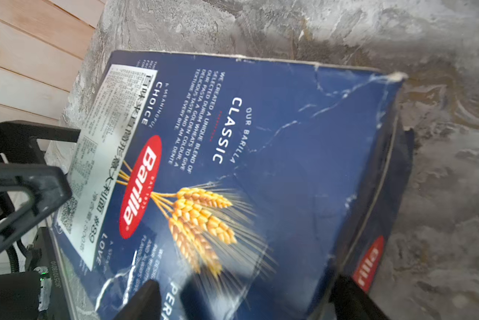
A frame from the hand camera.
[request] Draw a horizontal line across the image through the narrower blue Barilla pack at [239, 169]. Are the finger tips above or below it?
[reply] Below
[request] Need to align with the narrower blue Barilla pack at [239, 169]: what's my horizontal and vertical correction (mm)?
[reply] Left 3 mm; up 39 mm
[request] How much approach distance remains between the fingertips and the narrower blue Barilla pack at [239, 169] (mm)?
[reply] About 22 mm
